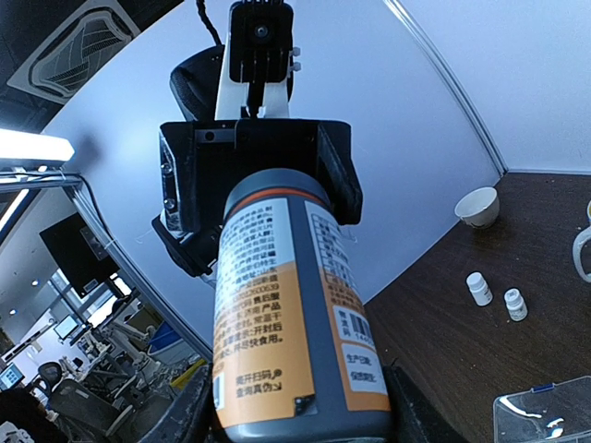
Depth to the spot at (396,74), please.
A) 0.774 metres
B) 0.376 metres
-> A) 0.774 metres
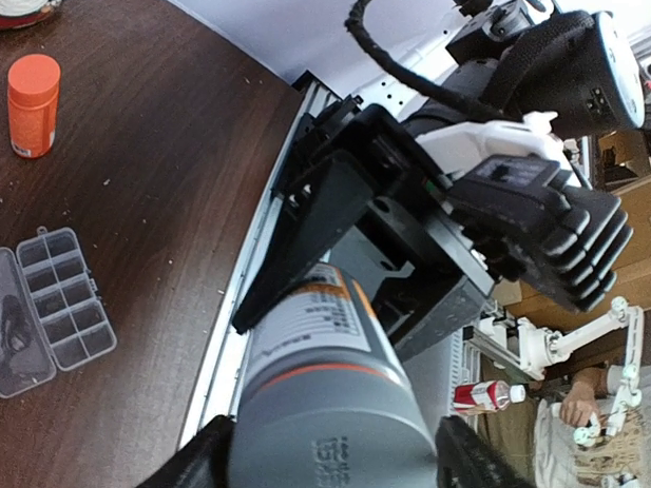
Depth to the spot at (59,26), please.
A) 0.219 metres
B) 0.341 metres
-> B) 0.341 metres
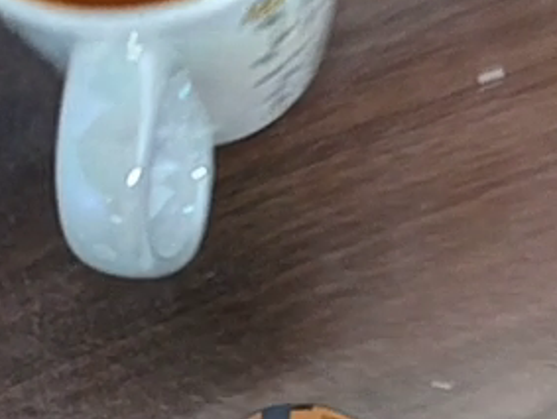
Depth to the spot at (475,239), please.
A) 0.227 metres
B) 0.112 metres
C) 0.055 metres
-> A) 0.227 metres
